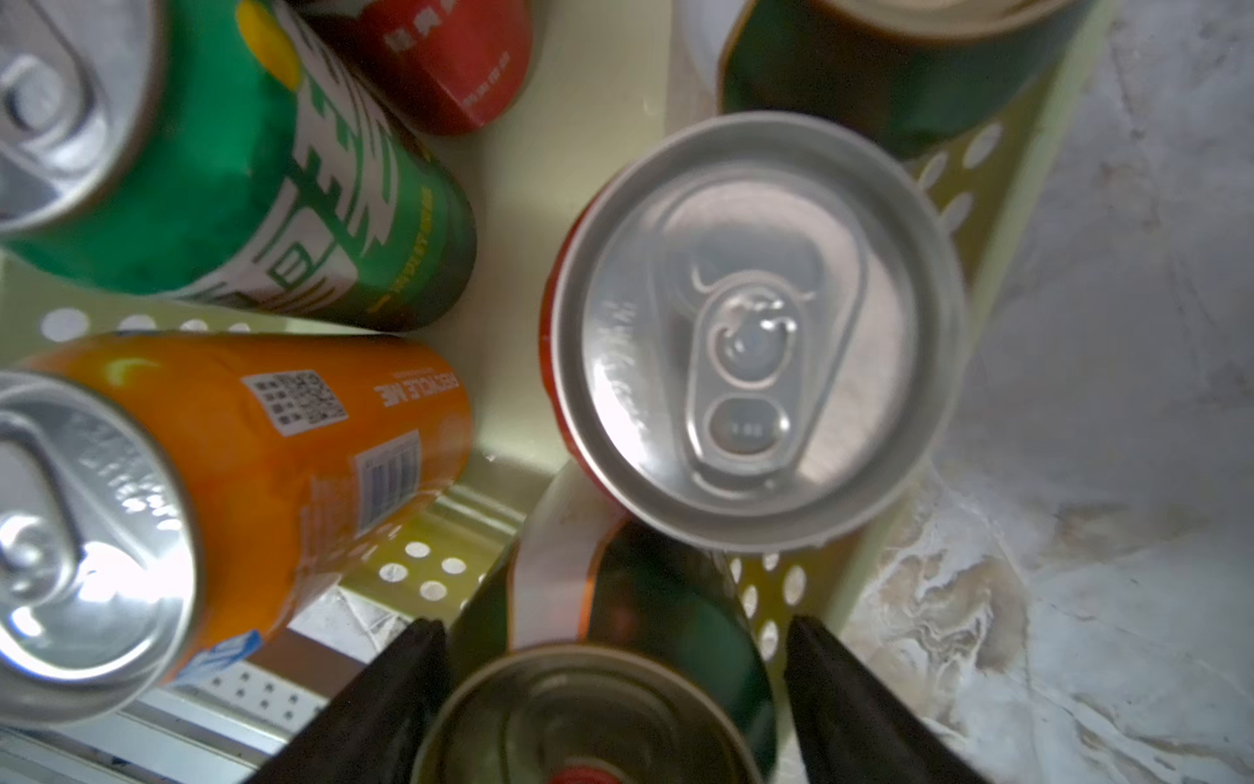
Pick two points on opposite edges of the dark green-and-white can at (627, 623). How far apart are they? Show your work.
Actual span ~ 5.3 cm
Opposite edges: (454, 623), (747, 623)
Span in pixels = 747 - 454 = 293 px
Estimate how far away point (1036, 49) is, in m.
0.06
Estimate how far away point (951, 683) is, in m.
0.18
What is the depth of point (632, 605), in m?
0.07
